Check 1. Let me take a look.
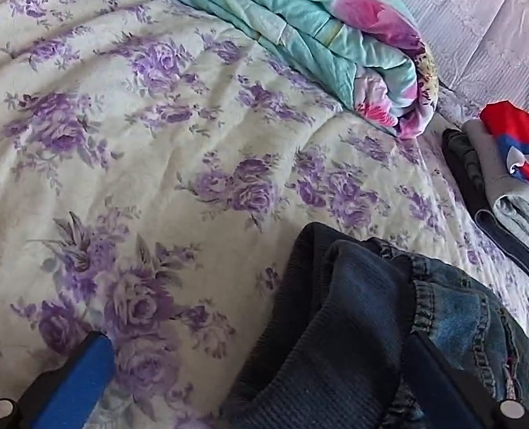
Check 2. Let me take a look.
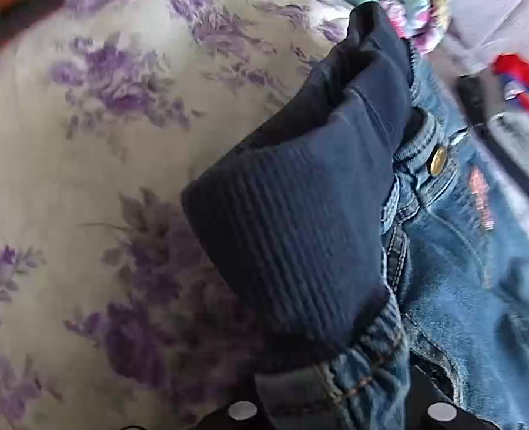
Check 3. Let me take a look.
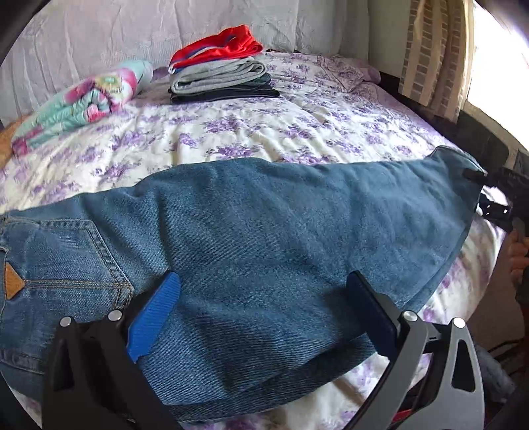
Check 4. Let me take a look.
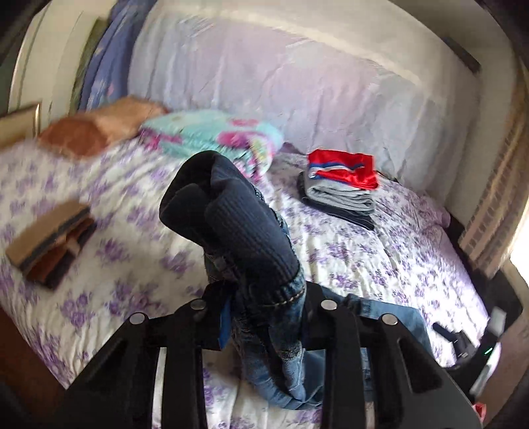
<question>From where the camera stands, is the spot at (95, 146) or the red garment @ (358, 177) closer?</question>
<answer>the spot at (95, 146)</answer>
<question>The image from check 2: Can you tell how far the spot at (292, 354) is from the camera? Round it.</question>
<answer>around 7 cm</answer>
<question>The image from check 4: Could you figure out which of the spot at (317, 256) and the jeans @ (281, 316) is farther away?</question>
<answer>the spot at (317, 256)</answer>
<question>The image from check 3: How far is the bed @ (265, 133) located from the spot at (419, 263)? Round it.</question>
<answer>around 25 cm</answer>
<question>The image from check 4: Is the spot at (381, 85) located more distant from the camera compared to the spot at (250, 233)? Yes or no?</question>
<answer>yes</answer>
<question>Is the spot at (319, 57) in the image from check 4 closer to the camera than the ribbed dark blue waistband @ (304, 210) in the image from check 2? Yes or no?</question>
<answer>no</answer>
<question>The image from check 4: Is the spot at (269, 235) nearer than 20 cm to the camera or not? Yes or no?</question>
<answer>yes</answer>
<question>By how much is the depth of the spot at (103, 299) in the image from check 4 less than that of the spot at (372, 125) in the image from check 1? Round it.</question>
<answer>18 cm</answer>
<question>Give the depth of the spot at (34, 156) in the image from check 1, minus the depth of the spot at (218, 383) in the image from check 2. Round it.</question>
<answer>4 cm</answer>
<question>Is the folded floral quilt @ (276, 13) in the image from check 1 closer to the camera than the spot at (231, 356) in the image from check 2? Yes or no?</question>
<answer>no</answer>
